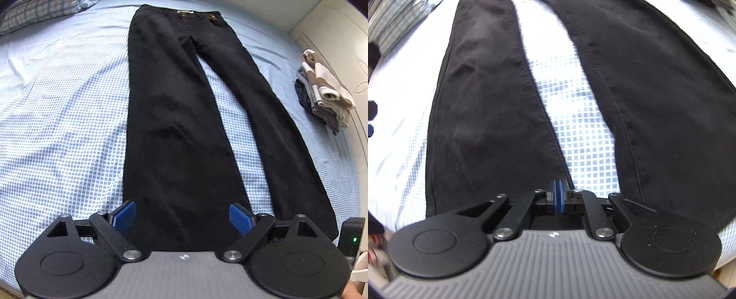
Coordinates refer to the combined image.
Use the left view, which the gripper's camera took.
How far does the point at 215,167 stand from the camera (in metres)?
0.297

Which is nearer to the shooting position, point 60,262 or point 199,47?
point 60,262

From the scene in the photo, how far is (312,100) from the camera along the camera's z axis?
1.476ft

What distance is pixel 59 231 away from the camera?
0.073 metres

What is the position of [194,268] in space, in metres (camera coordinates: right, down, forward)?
(0.004, 0.039, 0.053)

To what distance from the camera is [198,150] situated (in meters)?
0.297

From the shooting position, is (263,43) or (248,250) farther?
(263,43)

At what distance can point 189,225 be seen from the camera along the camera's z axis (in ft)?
0.838

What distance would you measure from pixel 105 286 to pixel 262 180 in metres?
0.346

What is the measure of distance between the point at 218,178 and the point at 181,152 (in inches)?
3.03

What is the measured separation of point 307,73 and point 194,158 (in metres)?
0.570

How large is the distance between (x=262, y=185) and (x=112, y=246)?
32.7 centimetres

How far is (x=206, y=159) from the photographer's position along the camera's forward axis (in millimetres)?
296

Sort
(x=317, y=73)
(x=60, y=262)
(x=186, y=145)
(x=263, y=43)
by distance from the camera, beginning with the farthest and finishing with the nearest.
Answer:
(x=263, y=43), (x=317, y=73), (x=186, y=145), (x=60, y=262)

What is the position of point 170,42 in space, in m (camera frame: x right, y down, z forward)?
(-0.035, -0.312, 0.380)

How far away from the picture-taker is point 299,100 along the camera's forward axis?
50.5 centimetres

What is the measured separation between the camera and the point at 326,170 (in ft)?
1.366
